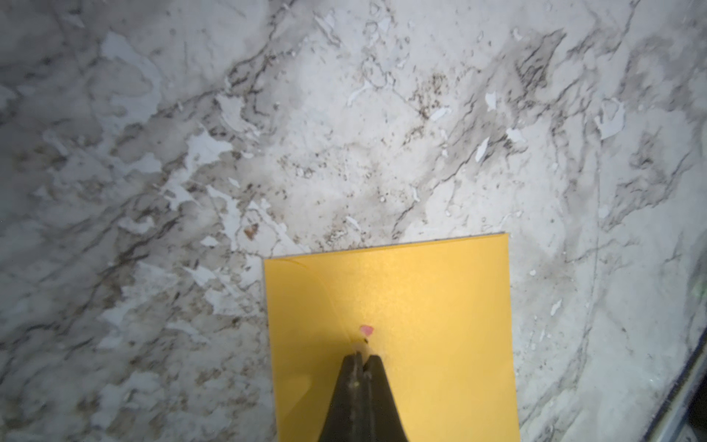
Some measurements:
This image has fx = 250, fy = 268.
Please tell me the depth of pixel 618,127 as seen from the camera.
0.139 m
How far into the scene is pixel 544,395, counting from the camera?
0.128 m
Would pixel 288,113 be farther from the viewpoint than pixel 553,76? True or false?
False
Tell me the distance from the camera to the envelope @ 390,306.
0.101 m
I'm wondering how far pixel 553,76 is from the envelope @ 390,306.
0.134 m
